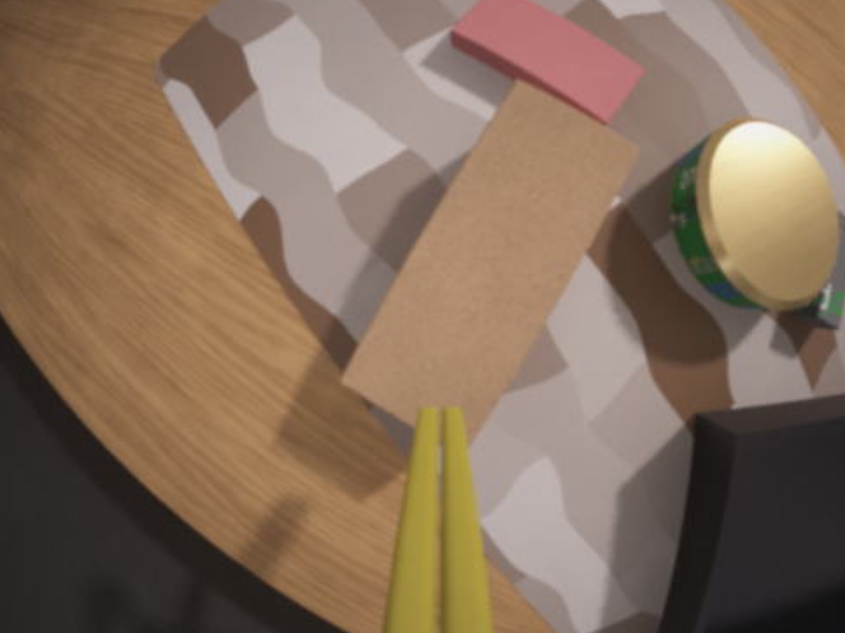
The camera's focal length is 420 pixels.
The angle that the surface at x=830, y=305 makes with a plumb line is 88 degrees.
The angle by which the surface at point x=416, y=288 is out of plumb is 90 degrees.
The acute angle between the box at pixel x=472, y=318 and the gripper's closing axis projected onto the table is 61 degrees.
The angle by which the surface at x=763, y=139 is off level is 0 degrees.
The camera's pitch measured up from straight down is 8 degrees.
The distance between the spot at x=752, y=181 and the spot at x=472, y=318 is 12.9 cm.
